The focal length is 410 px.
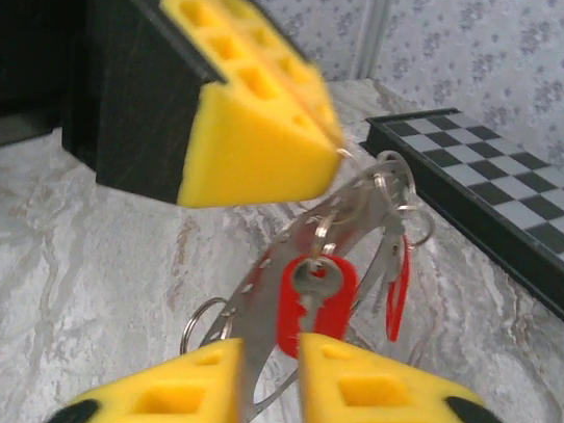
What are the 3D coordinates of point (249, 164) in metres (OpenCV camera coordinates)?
(-0.008, -0.011, 0.098)

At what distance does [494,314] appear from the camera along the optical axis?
1.255 ft

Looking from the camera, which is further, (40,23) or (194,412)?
(40,23)

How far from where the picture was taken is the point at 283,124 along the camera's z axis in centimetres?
9.4

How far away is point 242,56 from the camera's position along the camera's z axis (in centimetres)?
10.2

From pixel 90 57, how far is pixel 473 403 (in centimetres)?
11.7

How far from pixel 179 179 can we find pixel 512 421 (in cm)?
32.4

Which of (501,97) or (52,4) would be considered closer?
(52,4)

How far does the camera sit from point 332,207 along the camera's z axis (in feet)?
0.391

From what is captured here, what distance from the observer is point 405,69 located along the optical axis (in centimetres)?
80.5

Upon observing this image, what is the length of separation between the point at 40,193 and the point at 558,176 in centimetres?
62.3

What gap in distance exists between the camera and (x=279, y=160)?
9.9cm

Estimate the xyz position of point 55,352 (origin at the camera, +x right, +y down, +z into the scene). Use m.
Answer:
(-0.169, 0.106, 0.298)

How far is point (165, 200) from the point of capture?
0.350 feet

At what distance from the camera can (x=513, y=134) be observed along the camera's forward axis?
0.644 metres

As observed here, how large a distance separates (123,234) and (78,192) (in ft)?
0.297

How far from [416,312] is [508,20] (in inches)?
19.74

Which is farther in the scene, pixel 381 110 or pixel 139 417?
pixel 381 110

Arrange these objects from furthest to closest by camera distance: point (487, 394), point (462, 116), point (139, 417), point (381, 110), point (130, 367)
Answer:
1. point (381, 110)
2. point (462, 116)
3. point (487, 394)
4. point (130, 367)
5. point (139, 417)

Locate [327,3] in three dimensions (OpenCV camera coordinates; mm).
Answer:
(86, -396, 763)

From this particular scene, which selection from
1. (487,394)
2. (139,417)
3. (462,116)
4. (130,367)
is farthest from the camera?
(462,116)

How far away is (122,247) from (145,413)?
13.65 inches

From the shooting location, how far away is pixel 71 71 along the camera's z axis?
4.40 inches
